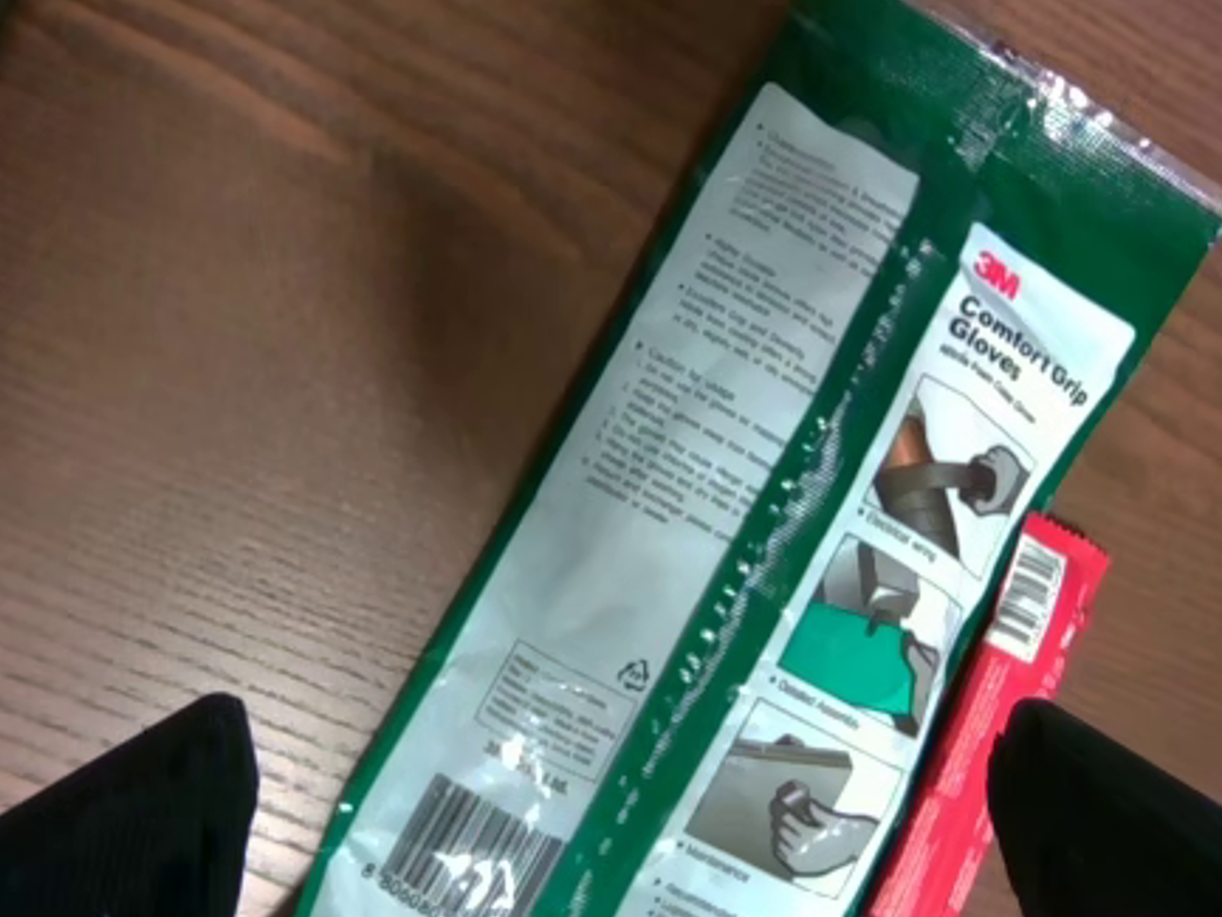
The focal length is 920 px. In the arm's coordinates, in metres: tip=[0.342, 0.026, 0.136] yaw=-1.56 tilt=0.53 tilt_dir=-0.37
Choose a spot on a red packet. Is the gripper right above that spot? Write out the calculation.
Red packet: at (1056, 565)
Going straight down, the gripper lands at: (497, 577)
Gap right in the image ≈ 0.159 m
Gap up in the image ≈ -0.001 m
Image right, in the arm's axes = (cos(yaw), sin(yaw)) = (cos(-1.56), sin(-1.56)) = (0.011, -1.000)
Image up, in the arm's axes = (-sin(yaw), cos(yaw)) = (1.000, 0.011)
Move = gap right * image right + gap up * image up = 0.159 * (0.011, -1.000) + (-0.001) * (1.000, 0.011) = (0.001, -0.159) m
New position = tip + move = (0.342, 0.026) + (0.001, -0.159) = (0.343, -0.133) m
Distance to move = sqrt(0.001^2 + (-0.159)^2) = 0.159 m
Lined up (within 0.02 m)? 0.159 >= 0.02, so no
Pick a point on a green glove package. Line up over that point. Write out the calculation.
Green glove package: at (932, 241)
Going straight down, the gripper lands at: (497, 577)
Gap right in the image ≈ 0.115 m
Gap up in the image ≈ 0.088 m
Image right, in the arm's axes = (cos(yaw), sin(yaw)) = (cos(-1.56), sin(-1.56)) = (0.011, -1.000)
Image up, in the arm's axes = (-sin(yaw), cos(yaw)) = (1.000, 0.011)
Move = gap right * image right + gap up * image up = 0.115 * (0.011, -1.000) + 0.088 * (1.000, 0.011) = (0.089, -0.114) m
New position = tip + move = (0.342, 0.026) + (0.089, -0.114) = (0.431, -0.088) m
Distance to move = sqrt(0.089^2 + (-0.114)^2) = 0.145 m
Lined up before the move (within 0.02 m)? 0.145 >= 0.02, so no
